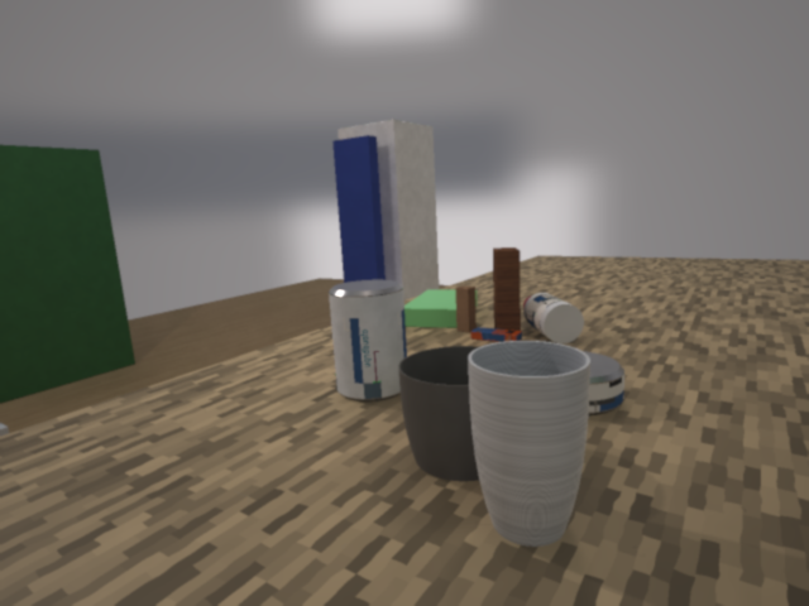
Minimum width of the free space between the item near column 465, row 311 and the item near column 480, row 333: 0.018 metres
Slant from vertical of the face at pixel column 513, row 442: 3 deg
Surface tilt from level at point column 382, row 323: 90 deg
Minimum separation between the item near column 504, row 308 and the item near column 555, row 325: 0.009 metres
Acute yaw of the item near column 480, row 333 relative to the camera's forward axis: 58 deg
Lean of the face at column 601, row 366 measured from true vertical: 90 deg
